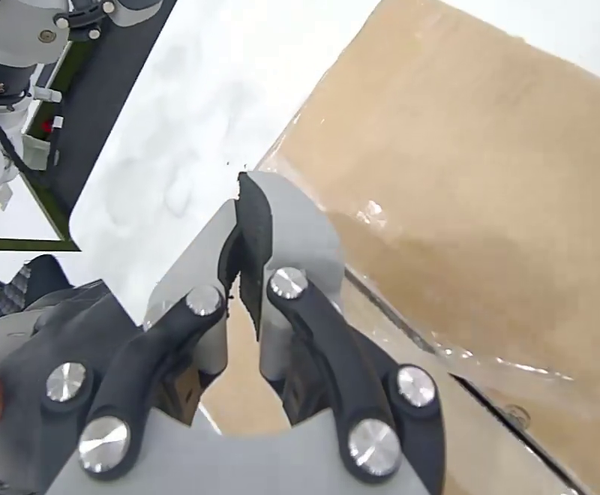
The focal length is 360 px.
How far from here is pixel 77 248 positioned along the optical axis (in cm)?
68.0

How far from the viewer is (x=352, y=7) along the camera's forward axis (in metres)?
0.329

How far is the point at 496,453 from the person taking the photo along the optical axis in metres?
0.153

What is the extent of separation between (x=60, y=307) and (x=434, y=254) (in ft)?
2.124

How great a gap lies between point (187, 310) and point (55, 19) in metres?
0.239

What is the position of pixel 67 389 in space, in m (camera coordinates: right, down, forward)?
(-0.044, 0.027, 0.065)

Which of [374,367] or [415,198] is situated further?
[415,198]

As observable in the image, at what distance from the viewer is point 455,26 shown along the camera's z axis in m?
0.150

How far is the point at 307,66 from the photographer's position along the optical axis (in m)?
0.349

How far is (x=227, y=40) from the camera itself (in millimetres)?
383

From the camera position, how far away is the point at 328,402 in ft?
0.234

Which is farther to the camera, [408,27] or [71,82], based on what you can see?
[71,82]

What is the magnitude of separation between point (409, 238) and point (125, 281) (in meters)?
0.395

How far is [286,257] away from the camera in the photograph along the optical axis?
0.317ft

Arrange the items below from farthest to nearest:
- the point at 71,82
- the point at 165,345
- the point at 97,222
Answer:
the point at 71,82 → the point at 97,222 → the point at 165,345

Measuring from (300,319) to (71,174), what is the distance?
0.865m

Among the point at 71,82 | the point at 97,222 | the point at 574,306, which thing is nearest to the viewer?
the point at 574,306

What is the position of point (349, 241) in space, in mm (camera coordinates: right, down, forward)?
(22, -3, 170)

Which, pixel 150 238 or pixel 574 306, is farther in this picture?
pixel 150 238

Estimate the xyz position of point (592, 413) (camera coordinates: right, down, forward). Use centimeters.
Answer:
(10.5, 6.0, 14.0)

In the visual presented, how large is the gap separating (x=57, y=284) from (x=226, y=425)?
28.53 inches

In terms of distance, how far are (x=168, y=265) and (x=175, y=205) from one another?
71 millimetres

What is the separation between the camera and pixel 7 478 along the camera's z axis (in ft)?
1.794
